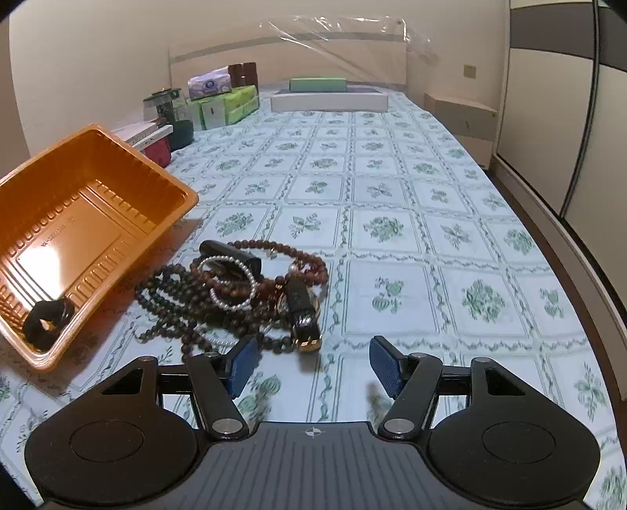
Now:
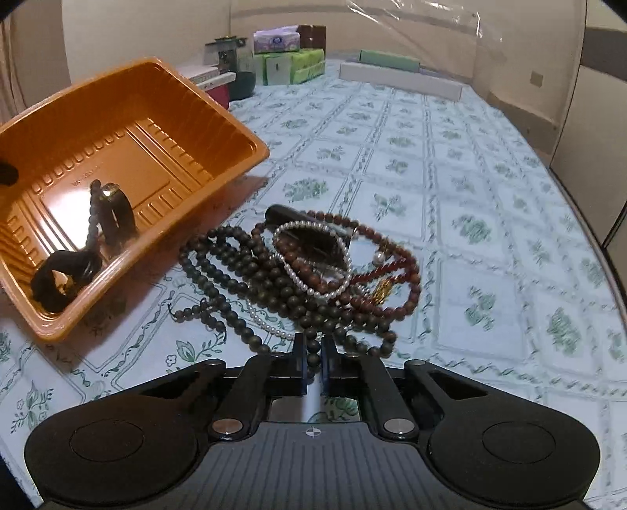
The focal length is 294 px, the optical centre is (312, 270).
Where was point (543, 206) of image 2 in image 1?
[465, 193]
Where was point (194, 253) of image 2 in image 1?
[147, 290]
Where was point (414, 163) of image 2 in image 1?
[333, 180]
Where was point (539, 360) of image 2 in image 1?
[453, 329]
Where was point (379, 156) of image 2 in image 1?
[301, 181]
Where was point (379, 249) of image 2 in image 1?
[294, 262]
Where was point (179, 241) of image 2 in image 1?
[134, 282]
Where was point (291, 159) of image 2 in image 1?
[223, 199]
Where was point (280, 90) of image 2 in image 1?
[216, 133]
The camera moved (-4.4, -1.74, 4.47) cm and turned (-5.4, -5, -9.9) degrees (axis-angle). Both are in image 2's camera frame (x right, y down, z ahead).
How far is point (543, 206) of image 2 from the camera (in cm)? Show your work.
Match in image 1: (465, 193)
Lens distortion: too large to triangulate
Estimated depth ≈ 31.6 cm
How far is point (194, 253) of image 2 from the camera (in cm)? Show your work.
Match in image 1: (147, 290)
Lens distortion: too large to triangulate
Estimated depth ≈ 23.0 cm
